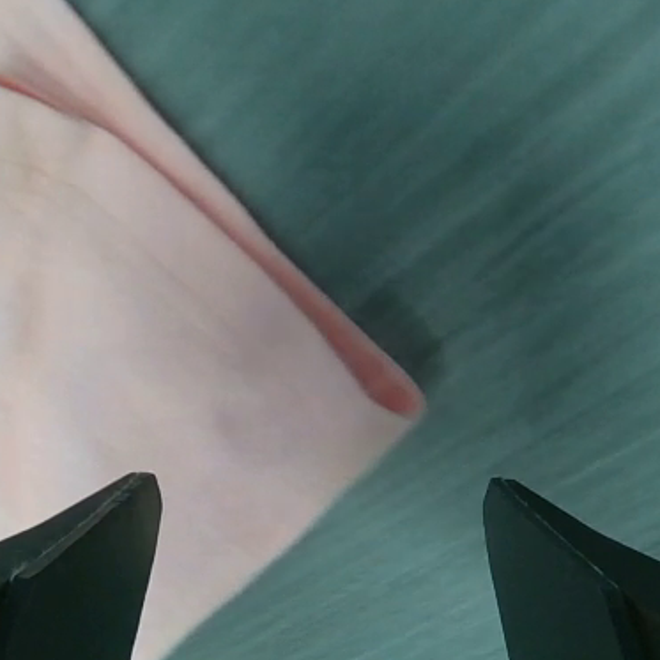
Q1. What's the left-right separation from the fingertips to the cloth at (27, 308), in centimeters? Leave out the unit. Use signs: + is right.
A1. -8.4

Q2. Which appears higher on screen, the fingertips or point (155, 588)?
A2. the fingertips

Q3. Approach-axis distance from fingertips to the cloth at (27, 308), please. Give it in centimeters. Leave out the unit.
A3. 6.6

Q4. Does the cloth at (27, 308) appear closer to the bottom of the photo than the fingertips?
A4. no

